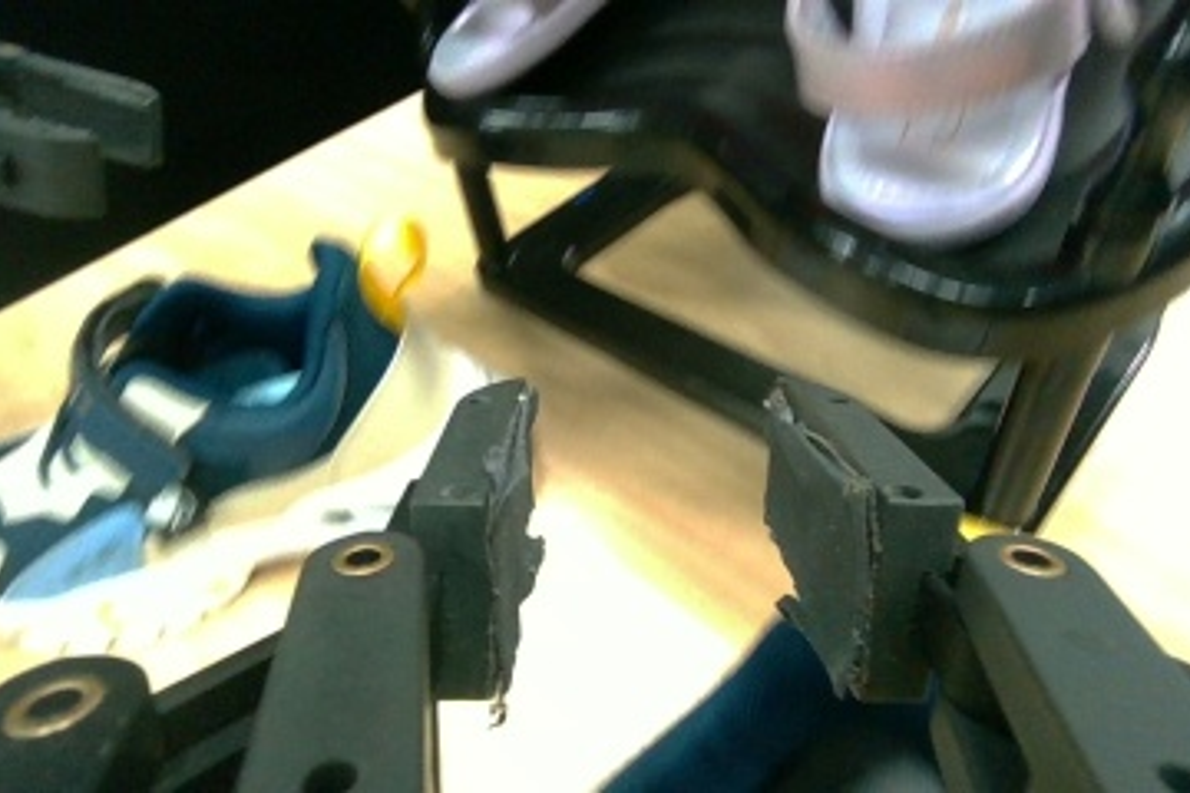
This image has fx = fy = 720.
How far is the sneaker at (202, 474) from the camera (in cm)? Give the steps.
Real size ≈ 9.3 cm
Edge pixels: (76, 348), (284, 556)
Size in pixels = √((284 - 76)² + (556 - 348)²) = 294 px
Distance from the camera = focal length × real size / size in pixels = 720 × 9.3 / 294 = 22.8 cm
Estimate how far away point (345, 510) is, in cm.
24.3
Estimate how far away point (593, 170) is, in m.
0.25
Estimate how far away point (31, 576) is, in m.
0.24
